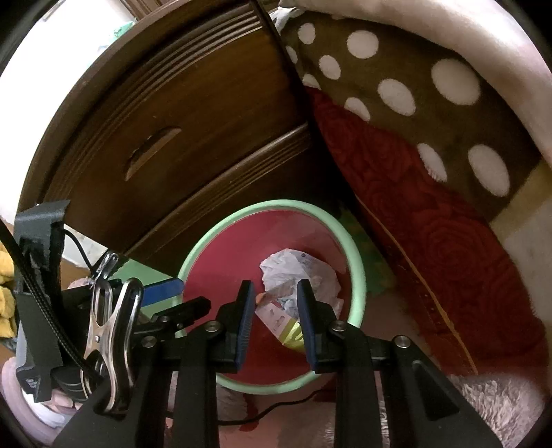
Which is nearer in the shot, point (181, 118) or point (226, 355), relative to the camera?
point (226, 355)

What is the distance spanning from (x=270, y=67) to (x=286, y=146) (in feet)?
0.397

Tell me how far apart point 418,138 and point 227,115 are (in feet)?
0.669

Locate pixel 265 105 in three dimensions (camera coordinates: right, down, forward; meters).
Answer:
(-0.014, -0.156, 0.228)

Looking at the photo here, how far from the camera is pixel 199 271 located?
303 millimetres

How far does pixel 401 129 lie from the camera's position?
0.391ft

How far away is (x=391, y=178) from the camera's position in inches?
6.76

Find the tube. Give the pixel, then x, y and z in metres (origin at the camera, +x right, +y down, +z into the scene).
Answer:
(276, 295), at (-0.001, 0.125, 0.405)

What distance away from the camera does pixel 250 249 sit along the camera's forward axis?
36.9cm

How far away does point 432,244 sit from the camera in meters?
0.159

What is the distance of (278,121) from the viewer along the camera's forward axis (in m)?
0.253

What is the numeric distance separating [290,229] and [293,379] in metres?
0.218

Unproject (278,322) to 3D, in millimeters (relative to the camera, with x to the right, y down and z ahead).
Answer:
(4, 144, 315)

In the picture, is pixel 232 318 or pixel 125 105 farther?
pixel 125 105

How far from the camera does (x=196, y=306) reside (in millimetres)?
156

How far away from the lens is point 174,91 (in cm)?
16.7

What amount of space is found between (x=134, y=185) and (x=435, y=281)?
0.384 meters

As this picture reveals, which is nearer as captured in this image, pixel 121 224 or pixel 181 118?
pixel 181 118
